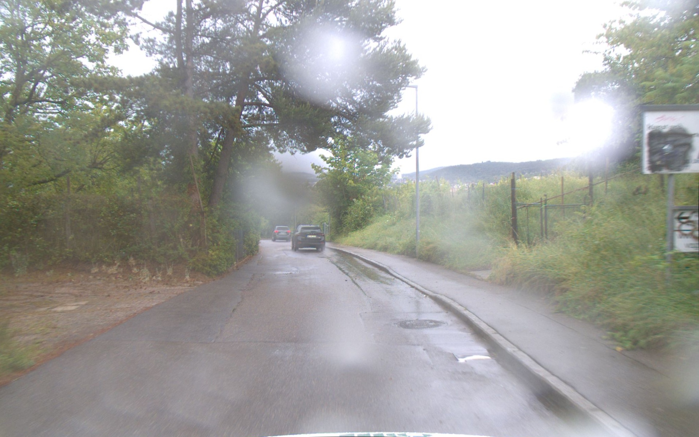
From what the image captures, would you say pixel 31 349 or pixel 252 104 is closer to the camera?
pixel 31 349

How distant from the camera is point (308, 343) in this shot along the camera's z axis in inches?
282

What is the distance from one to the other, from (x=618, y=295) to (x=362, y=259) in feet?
60.8

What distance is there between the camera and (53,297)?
11.9 metres

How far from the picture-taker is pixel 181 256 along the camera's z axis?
49.4 ft

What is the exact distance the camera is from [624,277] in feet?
24.2

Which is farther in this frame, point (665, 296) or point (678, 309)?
point (665, 296)

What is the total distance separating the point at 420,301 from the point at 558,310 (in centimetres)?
313

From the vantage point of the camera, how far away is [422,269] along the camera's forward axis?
1765 cm

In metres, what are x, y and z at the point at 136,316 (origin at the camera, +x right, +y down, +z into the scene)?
(-3.44, 1.52, 9.24)

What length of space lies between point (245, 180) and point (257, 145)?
4.92 ft

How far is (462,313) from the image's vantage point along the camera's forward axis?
9082mm

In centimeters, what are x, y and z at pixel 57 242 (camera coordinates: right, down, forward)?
(-753, 67, 1488)

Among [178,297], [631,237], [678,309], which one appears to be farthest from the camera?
[178,297]

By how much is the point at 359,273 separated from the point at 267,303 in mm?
7743

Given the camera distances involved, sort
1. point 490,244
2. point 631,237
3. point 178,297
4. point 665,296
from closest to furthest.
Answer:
point 665,296, point 631,237, point 178,297, point 490,244

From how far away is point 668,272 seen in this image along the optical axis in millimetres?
6677

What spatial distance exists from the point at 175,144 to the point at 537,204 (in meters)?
11.3

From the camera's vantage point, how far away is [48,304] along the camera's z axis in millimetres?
10962

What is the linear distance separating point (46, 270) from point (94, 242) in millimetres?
1235

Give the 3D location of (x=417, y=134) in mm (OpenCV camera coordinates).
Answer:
(1931, -2378, 18180)

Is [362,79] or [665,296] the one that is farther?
[362,79]

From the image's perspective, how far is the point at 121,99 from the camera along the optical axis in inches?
557
